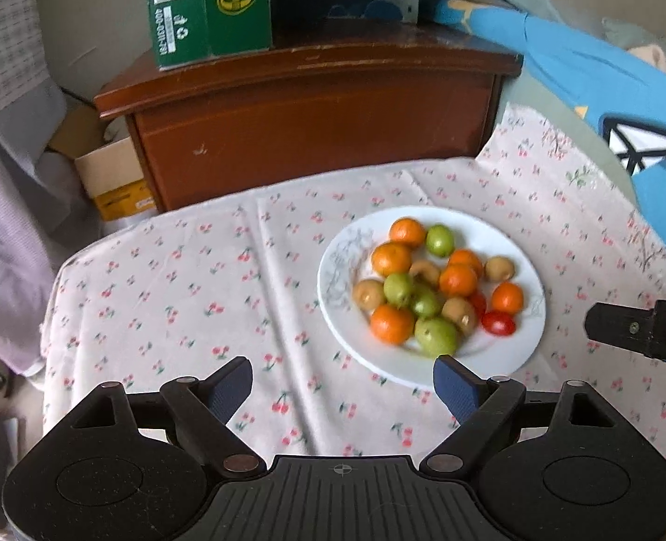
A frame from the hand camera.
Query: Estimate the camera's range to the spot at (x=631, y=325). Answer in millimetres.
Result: 108
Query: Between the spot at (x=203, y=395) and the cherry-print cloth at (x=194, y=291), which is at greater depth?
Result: cherry-print cloth at (x=194, y=291)
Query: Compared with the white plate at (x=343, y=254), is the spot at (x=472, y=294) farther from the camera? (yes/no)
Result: no
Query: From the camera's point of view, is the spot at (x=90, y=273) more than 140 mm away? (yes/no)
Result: yes
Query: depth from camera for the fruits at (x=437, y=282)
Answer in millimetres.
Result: 279
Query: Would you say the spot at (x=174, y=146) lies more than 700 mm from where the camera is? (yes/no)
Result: no
